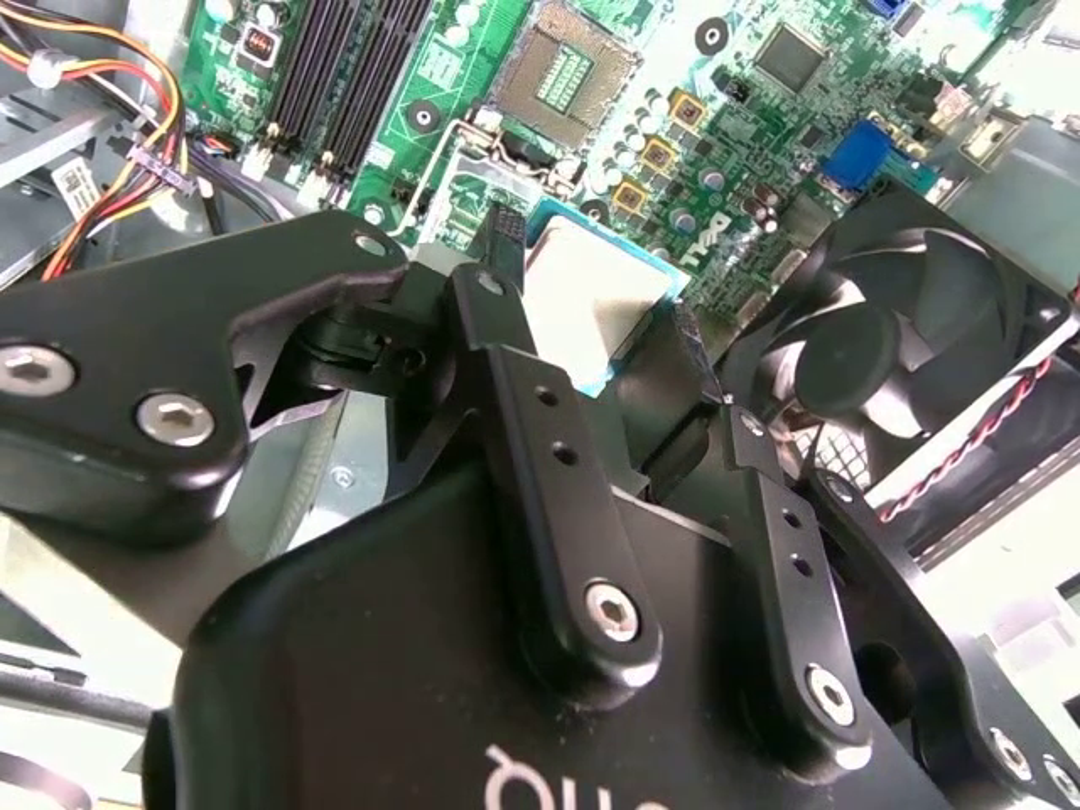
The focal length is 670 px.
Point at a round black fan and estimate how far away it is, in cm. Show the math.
Pixel: (878, 355)
Edges: (817, 422), (971, 236)
Size in pixels = √((971 - 817)² + (422 - 236)²) = 241 px
Physical size ≈ 6.5 cm
Distance from the camera = focal length · physical size / size in pixels = 670 · 6.5 / 241 = 18.1 cm
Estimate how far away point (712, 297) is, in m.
0.29
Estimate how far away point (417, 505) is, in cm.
7.5
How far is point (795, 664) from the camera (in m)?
0.07
